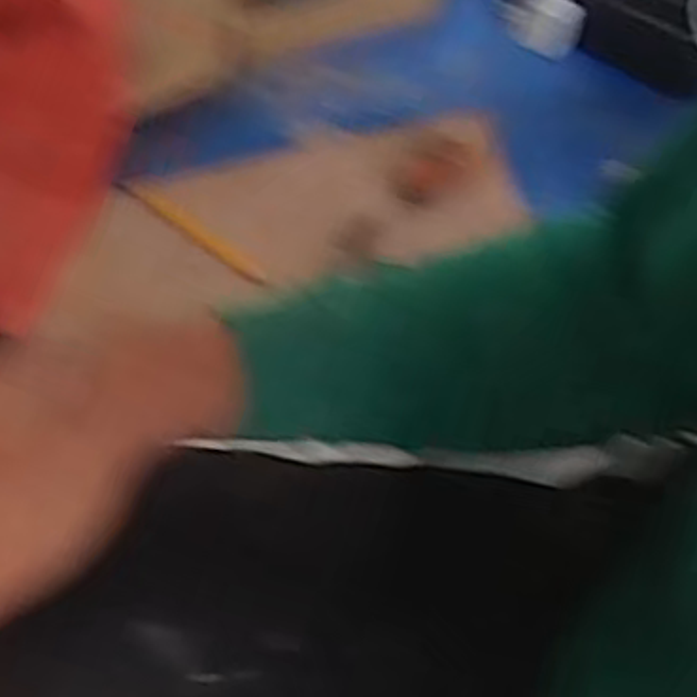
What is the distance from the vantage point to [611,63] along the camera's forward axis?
1040mm

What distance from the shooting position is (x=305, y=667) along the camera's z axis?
45.6 centimetres

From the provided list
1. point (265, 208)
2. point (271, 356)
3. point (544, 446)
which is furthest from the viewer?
point (265, 208)

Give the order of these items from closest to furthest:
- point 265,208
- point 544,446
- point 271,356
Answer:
1. point 271,356
2. point 544,446
3. point 265,208

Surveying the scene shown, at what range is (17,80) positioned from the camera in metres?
0.99

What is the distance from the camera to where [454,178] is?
990 mm

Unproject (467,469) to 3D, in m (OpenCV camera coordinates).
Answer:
(0.056, 0.057, 0.509)

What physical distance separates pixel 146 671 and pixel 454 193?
0.64 metres

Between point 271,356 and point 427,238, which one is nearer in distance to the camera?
point 271,356

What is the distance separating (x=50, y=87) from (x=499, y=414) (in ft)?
2.24

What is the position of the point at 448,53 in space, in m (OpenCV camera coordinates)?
(0.095, -0.281, 1.038)

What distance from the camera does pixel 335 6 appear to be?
1.02m

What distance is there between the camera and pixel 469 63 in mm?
1040

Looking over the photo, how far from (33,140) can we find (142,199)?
13.4 centimetres

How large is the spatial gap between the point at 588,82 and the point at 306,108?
10.58 inches

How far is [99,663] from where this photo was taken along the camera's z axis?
431mm

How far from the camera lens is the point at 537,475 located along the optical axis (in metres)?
0.50

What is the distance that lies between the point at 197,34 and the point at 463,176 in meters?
0.28

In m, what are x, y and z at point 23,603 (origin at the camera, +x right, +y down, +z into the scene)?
(-0.111, 0.087, 0.365)

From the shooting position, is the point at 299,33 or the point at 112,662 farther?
the point at 299,33

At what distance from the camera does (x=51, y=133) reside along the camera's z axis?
1.02 metres

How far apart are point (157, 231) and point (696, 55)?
50.5 centimetres

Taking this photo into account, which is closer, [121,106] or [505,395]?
[505,395]
